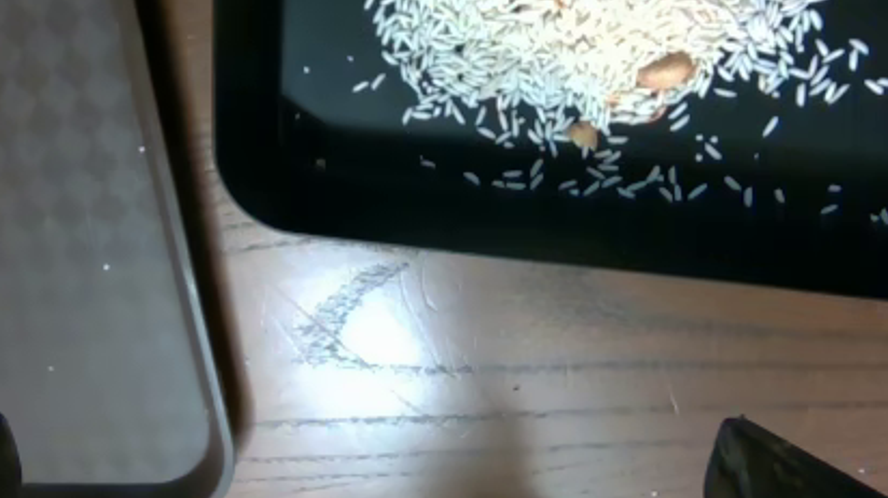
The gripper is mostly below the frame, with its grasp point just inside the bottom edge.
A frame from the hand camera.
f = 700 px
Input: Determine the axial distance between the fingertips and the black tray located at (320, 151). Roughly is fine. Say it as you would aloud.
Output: sixteen centimetres
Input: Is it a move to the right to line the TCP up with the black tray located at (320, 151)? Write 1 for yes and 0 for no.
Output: 0
